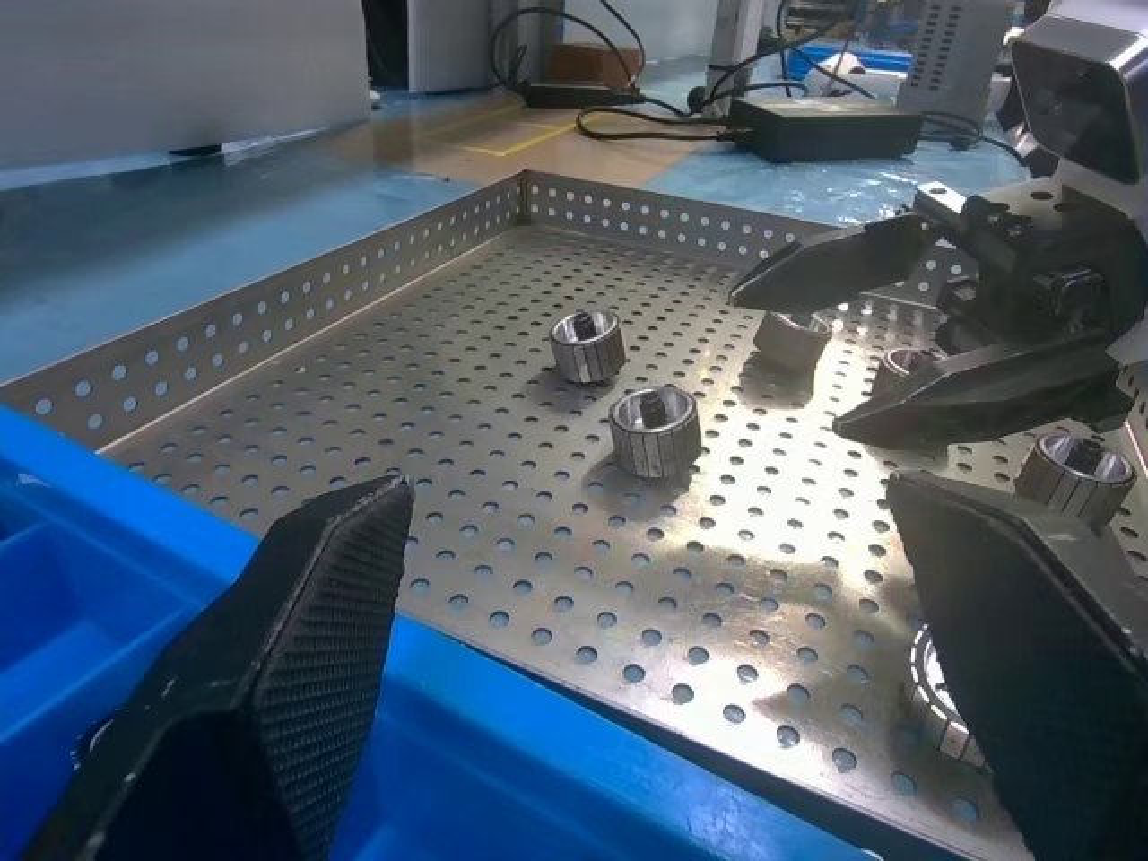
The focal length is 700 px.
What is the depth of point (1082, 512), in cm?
27.0
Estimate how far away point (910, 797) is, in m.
0.17
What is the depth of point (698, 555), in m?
0.24
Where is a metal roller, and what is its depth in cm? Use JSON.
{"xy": [655, 429], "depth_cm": 26.8}
